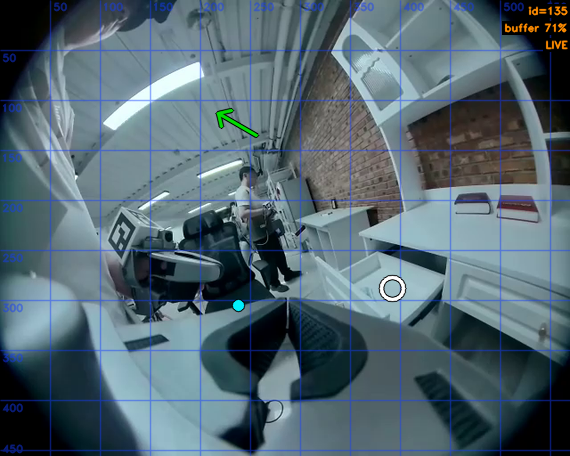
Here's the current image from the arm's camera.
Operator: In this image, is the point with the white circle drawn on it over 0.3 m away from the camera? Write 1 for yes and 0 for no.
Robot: 1
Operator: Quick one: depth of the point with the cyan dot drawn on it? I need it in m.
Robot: Maybe 0.9 m.
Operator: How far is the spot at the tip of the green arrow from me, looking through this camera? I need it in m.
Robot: Estimated at 1.7 m.
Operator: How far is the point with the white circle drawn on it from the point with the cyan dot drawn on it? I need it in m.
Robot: About 0.9 m.
